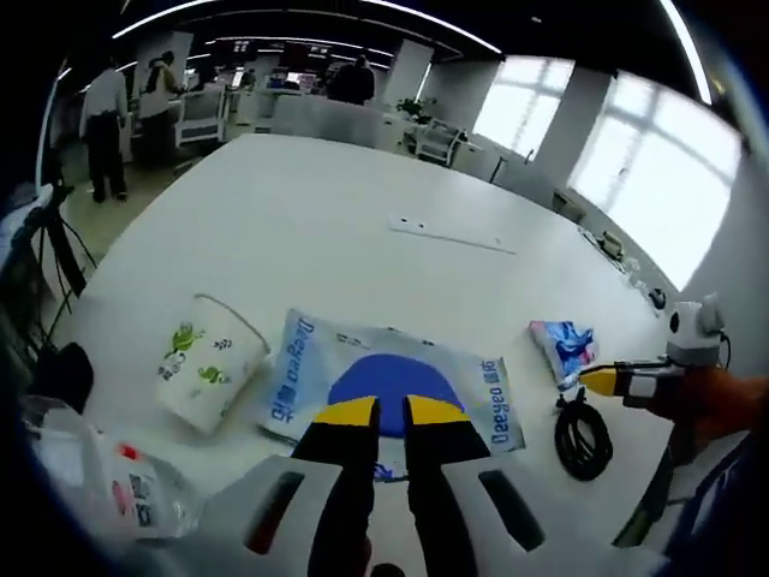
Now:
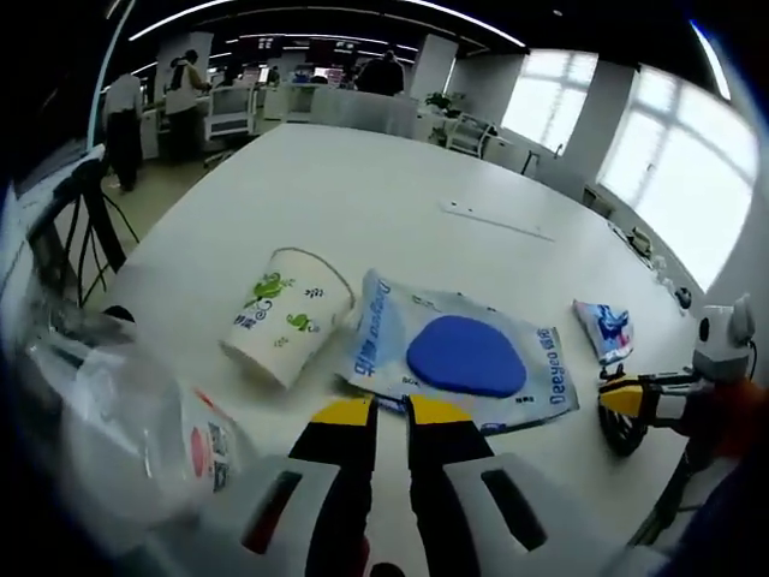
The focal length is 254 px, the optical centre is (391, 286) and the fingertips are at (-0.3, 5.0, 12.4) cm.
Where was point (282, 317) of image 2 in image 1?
[194, 370]
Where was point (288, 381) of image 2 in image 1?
[209, 428]
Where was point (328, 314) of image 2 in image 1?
[239, 364]
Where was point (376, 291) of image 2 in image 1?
[296, 332]
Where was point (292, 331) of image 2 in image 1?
[203, 383]
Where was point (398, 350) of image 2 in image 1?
[319, 393]
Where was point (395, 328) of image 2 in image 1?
[317, 370]
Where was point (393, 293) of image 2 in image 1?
[316, 332]
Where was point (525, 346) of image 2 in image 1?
[465, 383]
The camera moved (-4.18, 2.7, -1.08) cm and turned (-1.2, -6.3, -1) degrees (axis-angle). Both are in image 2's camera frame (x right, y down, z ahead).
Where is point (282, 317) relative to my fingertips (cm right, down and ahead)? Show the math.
Same point in image 1: (194, 370)
Lens distortion: too large to triangulate
Estimated depth: about 13.3 cm
Right of the camera: about -6.1 cm
Down from the camera: about 1.8 cm
From the fingertips = (right, down, depth) - fingertips = (-6.1, 1.8, 13.3) - (-0.3, 5.0, 12.4) = (-5.8, -3.2, 0.9) cm
Between the fingers? no
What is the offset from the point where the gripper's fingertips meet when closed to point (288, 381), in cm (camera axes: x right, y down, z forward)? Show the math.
Same point in image 1: (209, 428)
Lens distortion: too large to triangulate
Estimated depth: about 13.1 cm
Right of the camera: about -5.9 cm
Down from the camera: about 5.5 cm
From the fingertips = (right, down, depth) - fingertips = (-5.9, 5.5, 13.1) - (-0.3, 5.0, 12.4) = (-5.6, 0.5, 0.7) cm
Between the fingers? no
